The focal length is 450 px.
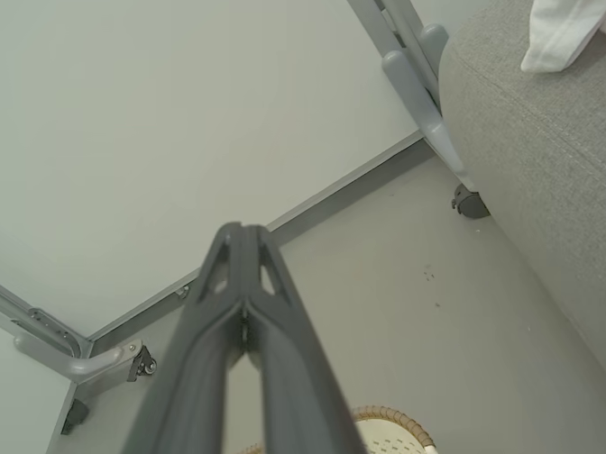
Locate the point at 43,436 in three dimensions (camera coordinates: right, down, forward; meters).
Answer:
(-0.530, 0.435, 0.852)

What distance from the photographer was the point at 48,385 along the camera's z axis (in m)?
0.91

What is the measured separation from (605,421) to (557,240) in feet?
0.90

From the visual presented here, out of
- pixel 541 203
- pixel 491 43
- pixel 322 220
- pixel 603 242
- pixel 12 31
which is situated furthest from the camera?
pixel 322 220

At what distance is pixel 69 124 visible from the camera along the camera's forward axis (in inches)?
29.04

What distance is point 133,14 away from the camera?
25.55 inches

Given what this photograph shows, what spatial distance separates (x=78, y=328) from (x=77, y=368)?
0.436ft

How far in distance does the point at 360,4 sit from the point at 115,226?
24.65 inches

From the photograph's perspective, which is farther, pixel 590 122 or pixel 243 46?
pixel 243 46

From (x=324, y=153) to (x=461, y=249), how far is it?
0.954ft

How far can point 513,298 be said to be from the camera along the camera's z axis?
24.57 inches

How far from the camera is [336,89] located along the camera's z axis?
2.544 ft

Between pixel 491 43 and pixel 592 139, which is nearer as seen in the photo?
pixel 592 139

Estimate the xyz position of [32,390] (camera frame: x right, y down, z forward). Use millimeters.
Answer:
(-570, 351, 870)

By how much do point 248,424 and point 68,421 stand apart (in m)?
0.54

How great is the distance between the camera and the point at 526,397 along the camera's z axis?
1.784 ft

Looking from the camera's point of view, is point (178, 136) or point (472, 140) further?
point (178, 136)

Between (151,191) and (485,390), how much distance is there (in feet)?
2.09

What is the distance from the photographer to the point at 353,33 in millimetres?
723

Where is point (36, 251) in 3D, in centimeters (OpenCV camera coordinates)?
(-58.3, 5.8, 89.5)

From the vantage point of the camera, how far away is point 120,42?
670mm

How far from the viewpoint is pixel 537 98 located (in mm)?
337

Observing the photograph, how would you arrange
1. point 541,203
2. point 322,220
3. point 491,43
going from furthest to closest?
point 322,220 > point 491,43 > point 541,203
